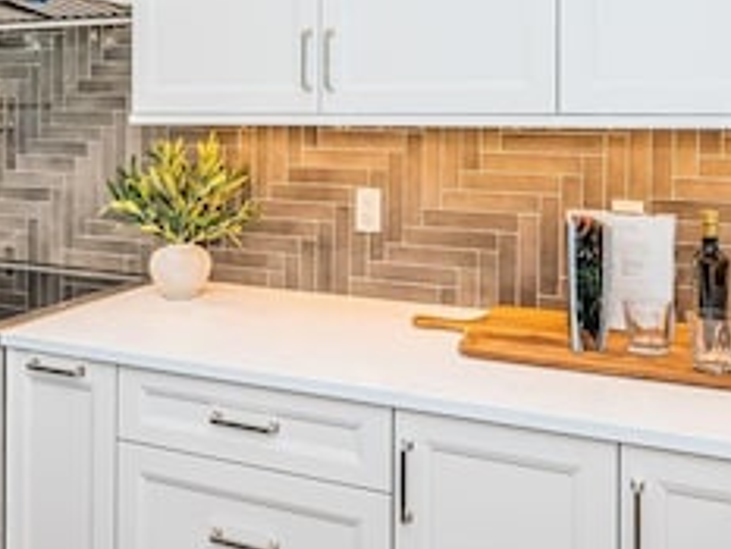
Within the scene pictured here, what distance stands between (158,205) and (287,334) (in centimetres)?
56

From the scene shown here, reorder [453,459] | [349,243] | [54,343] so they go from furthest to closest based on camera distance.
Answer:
[349,243]
[54,343]
[453,459]

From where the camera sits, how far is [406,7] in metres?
1.76

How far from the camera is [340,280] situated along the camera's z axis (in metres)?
2.29

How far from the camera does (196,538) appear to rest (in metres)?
1.77

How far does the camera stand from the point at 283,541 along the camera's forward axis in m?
1.69

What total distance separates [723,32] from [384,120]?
70cm

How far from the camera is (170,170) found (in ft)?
7.10

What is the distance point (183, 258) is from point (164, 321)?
220 mm

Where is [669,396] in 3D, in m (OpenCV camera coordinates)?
(0.53, 0.20, 1.53)

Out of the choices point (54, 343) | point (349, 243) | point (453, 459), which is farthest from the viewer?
point (349, 243)

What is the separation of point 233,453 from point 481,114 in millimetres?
854

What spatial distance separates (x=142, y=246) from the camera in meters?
2.49

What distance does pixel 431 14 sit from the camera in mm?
1746

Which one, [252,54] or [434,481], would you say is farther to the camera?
[252,54]

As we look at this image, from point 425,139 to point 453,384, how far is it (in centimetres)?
78

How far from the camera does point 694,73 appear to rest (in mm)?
1579

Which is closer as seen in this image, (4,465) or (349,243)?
(4,465)

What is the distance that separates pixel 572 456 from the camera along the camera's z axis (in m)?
1.45

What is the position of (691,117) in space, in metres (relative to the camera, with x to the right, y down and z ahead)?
(0.63, -0.31, 1.60)

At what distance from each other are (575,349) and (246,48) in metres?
1.00

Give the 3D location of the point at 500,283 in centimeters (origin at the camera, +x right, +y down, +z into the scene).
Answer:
(33, 1, 212)

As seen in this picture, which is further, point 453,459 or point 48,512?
point 48,512
